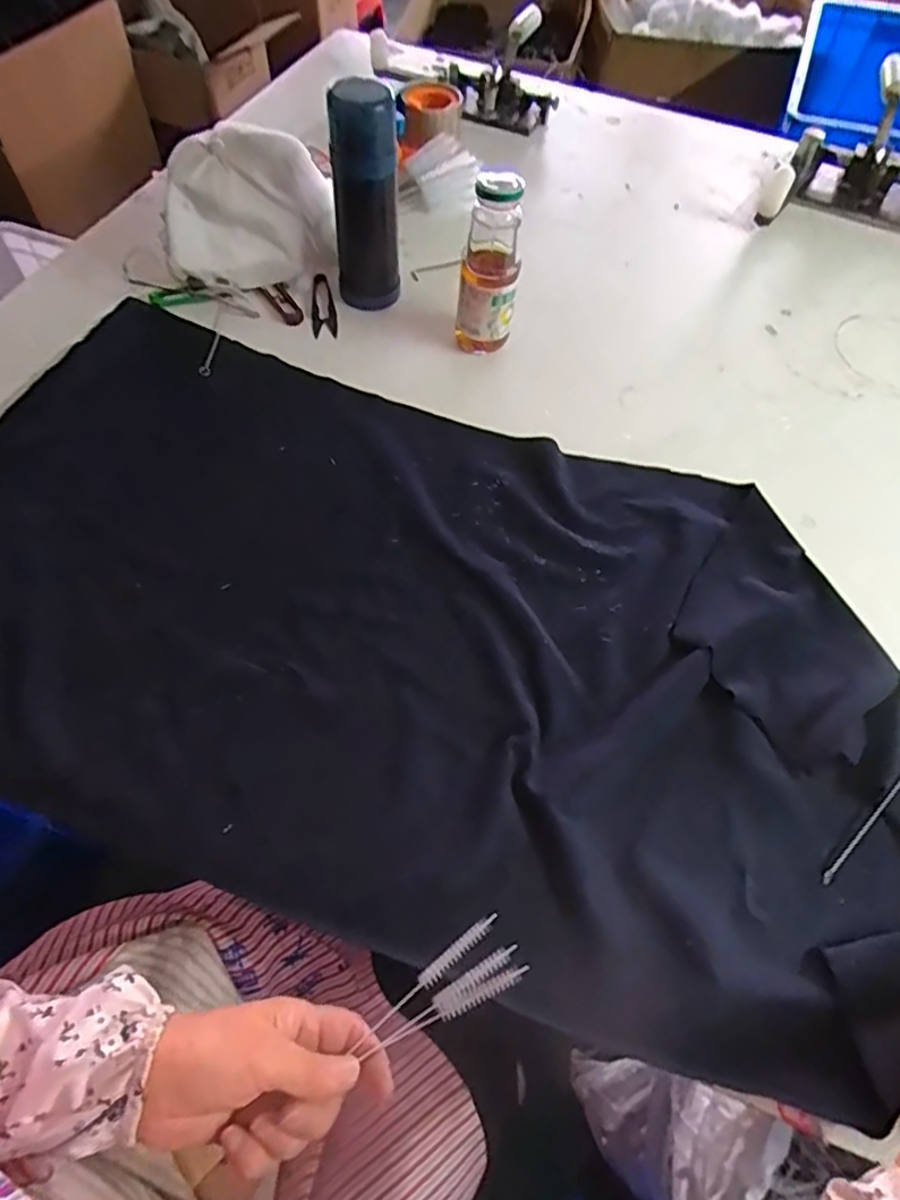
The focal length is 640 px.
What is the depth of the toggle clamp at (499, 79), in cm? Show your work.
Edge pixels: (529, 4), (528, 135)
Real size ~ 18.7 cm
Size in the image = sqrt((529 - 528)**2 + (135 - 4)**2) = 131 px
Depth = focal length * real size / size in the image = 640 * 18.7 / 131 = 91.4 cm
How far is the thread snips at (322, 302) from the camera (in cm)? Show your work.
Edge pixels: (317, 273), (317, 339)
Real size ~ 7.4 cm
Size in the image = 339 - 273 = 66 px
Depth = focal length * real size / size in the image = 640 * 7.4 / 66 = 71.8 cm
